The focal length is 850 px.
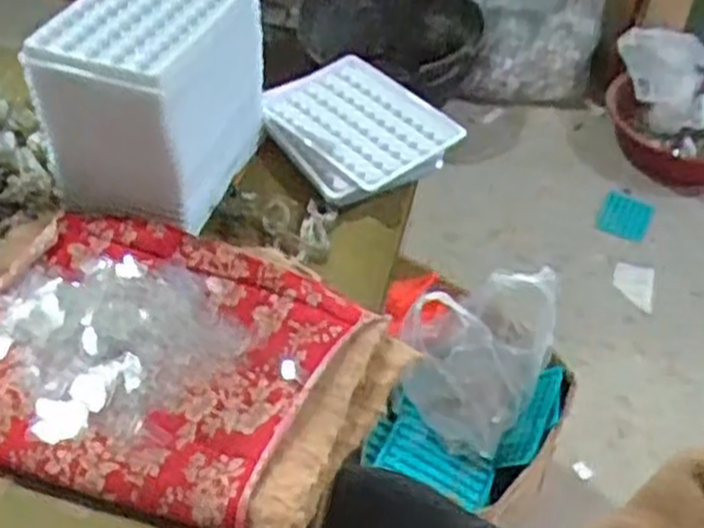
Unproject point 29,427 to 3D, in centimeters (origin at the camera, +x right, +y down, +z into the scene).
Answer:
(-15.6, 7.9, 41.9)

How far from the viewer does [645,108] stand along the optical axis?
5.677 ft

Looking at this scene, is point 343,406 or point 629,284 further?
point 629,284

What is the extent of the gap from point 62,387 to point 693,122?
1.51 meters

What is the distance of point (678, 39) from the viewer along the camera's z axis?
1.67 m

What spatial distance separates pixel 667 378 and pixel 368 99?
954mm

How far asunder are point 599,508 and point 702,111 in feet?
2.71

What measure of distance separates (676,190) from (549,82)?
42.2cm

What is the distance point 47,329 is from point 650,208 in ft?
4.70

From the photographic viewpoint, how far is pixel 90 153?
1.664 feet

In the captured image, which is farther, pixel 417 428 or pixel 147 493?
pixel 417 428

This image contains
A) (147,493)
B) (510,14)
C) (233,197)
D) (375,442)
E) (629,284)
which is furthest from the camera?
(510,14)

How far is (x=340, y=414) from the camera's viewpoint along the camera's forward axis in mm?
437

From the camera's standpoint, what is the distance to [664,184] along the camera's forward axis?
168.7 cm

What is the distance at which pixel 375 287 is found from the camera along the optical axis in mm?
539

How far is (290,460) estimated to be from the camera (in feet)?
1.34

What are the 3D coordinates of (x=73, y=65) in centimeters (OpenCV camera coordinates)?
(-15.3, -10.9, 47.4)

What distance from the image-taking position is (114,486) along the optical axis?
40.3 cm

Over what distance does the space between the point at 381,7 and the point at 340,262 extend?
1.56 metres

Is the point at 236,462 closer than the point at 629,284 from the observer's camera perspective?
Yes

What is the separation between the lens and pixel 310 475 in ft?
1.32

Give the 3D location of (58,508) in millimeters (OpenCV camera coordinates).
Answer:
(-138, 115, 406)

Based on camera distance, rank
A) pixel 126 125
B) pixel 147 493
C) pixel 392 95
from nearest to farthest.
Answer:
1. pixel 147 493
2. pixel 126 125
3. pixel 392 95
